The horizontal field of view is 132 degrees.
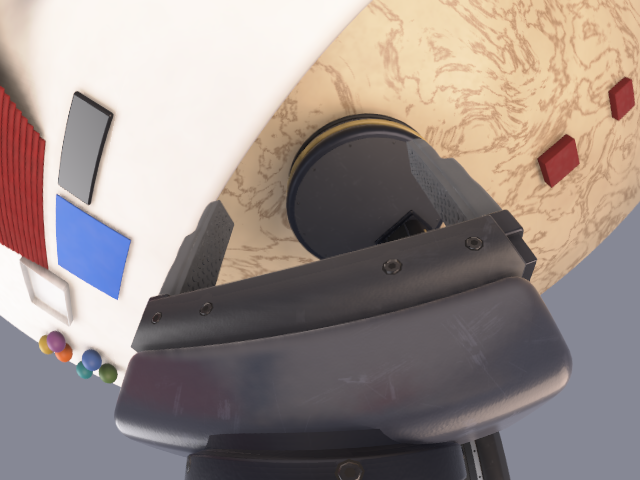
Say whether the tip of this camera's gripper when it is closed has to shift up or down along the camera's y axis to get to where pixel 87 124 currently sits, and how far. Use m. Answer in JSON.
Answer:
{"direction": "up", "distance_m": 0.101}

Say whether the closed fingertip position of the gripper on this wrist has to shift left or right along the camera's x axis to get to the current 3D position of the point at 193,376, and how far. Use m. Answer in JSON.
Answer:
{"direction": "left", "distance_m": 0.025}

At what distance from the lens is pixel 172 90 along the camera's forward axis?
0.726 ft

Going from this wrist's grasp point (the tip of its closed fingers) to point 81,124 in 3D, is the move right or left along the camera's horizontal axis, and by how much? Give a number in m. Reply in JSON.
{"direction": "left", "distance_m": 0.274}

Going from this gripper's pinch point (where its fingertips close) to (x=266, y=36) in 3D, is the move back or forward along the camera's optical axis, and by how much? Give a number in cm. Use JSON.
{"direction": "forward", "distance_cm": 4.5}

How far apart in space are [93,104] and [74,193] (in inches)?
5.55

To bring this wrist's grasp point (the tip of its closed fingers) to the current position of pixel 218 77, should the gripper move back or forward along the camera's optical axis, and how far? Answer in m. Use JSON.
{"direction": "forward", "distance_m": 0.067}

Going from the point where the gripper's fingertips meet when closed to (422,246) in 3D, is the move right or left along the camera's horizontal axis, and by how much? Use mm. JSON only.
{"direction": "right", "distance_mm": 28}

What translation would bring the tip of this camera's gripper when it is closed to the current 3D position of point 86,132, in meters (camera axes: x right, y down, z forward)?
(-0.270, -0.094, 0.072)

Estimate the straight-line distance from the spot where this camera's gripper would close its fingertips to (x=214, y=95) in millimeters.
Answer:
166

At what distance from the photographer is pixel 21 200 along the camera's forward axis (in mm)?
255

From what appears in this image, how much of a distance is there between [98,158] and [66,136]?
0.06m

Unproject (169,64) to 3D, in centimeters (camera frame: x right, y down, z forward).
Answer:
(-14.6, -17.0, 20.3)

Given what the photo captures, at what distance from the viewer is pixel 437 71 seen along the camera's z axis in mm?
824

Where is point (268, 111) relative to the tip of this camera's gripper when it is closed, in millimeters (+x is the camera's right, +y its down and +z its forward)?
(-47, -96, 98)

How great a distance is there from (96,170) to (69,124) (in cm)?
7.2

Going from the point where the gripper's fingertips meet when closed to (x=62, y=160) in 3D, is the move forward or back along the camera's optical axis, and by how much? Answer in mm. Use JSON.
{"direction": "forward", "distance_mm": 88}

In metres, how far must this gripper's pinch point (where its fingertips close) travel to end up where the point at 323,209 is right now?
0.76

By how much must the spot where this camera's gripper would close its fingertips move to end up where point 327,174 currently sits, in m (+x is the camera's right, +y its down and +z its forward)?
(0.027, -0.168, 0.674)

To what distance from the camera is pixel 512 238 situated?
70 mm
